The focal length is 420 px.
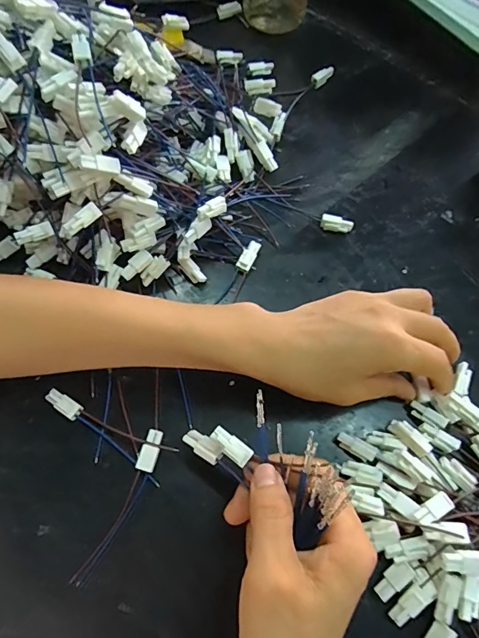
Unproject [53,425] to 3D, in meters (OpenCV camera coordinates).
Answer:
(-0.123, 0.070, 0.280)

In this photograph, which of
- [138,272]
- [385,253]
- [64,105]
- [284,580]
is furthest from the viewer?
[385,253]

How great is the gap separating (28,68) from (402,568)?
37.6cm

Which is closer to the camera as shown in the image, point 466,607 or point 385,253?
point 466,607

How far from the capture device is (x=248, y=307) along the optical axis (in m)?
0.264

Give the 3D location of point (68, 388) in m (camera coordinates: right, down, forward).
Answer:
(-0.116, 0.047, 0.286)

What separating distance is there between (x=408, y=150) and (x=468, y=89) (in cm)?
10.8

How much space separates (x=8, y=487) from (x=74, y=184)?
0.197 meters

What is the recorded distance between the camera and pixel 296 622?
0.587ft

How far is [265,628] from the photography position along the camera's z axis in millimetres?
180

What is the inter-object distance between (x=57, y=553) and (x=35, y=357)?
0.117 metres

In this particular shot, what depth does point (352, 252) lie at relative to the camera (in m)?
0.343

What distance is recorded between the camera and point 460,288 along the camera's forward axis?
33.3 centimetres

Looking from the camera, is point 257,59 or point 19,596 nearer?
point 19,596

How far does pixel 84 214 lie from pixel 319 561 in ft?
0.783

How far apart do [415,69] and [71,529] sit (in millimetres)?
506

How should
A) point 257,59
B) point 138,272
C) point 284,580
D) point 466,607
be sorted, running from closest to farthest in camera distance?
point 284,580 < point 466,607 < point 138,272 < point 257,59

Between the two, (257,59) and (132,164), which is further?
(257,59)

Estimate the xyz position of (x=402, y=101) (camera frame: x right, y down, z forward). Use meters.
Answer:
(0.160, -0.213, 0.413)

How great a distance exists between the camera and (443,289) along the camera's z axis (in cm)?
33.2

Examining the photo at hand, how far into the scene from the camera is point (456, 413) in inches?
10.94

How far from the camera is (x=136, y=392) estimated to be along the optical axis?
28.9 centimetres

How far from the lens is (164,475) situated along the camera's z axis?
0.887 ft
